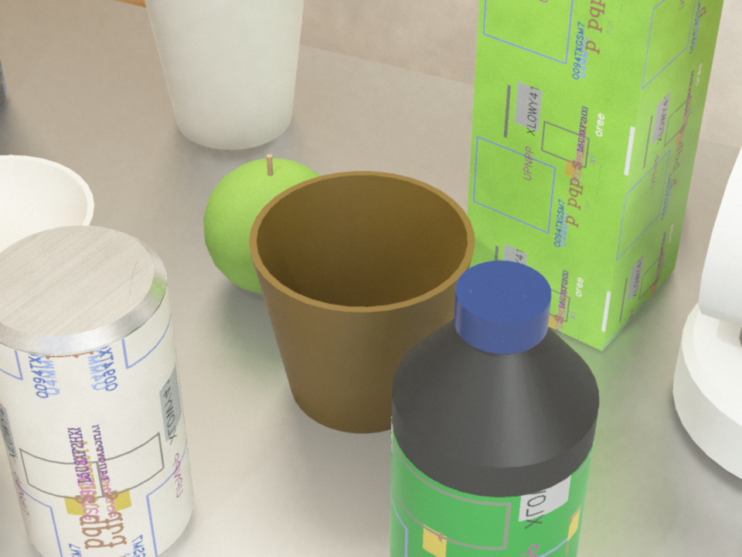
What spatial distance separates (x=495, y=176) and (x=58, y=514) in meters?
0.23

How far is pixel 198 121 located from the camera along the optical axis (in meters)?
0.73

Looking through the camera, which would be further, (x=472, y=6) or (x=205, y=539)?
(x=472, y=6)

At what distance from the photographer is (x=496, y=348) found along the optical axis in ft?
1.42

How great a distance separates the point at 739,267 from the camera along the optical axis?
0.52 m

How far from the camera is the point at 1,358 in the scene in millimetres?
461

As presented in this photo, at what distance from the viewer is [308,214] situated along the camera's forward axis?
1.942ft

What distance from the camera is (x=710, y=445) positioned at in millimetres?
567

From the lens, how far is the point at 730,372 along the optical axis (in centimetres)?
56.4

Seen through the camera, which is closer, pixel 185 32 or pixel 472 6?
pixel 185 32

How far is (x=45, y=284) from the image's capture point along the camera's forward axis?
0.47 m

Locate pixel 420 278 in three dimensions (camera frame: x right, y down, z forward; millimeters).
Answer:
(21, 0, 604)

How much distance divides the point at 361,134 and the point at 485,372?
33.7 cm

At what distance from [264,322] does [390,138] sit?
0.524ft

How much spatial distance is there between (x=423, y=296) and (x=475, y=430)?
101 millimetres

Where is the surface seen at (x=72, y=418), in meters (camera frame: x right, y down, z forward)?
(-0.101, 0.047, 0.471)

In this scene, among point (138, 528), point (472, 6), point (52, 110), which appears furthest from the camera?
point (472, 6)
